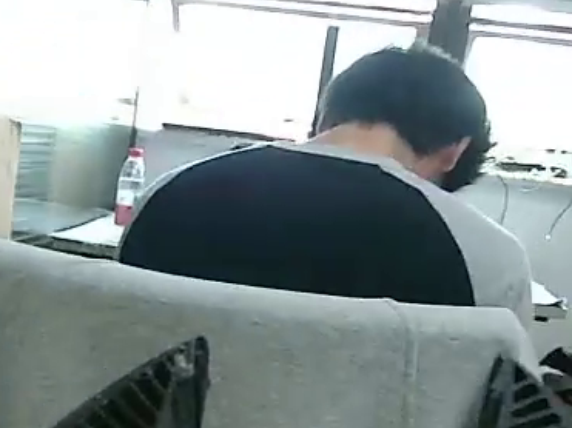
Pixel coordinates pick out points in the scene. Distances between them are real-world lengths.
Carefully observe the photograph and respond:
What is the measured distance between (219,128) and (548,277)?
1093 mm

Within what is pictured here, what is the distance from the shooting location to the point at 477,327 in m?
0.362

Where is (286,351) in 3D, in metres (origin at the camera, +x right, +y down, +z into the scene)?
(0.000, 0.074, 0.369)

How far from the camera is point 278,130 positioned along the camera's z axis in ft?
7.280

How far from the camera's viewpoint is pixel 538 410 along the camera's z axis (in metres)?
0.104

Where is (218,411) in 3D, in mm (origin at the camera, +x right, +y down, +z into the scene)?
(-38, 110, 379)

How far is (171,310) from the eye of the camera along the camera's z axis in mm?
380

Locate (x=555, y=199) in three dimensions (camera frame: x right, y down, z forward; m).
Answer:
(0.762, -0.040, 1.998)

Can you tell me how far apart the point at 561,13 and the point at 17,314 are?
1968mm

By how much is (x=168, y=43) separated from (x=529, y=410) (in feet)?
7.466

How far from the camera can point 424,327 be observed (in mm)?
359

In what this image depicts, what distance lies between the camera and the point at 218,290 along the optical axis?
0.379 m

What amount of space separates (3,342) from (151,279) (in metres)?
0.102

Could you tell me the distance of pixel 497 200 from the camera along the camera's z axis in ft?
6.712

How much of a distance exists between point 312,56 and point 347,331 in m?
1.905

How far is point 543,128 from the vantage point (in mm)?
2070

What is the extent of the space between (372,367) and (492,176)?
176.1cm

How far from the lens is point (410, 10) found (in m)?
2.121
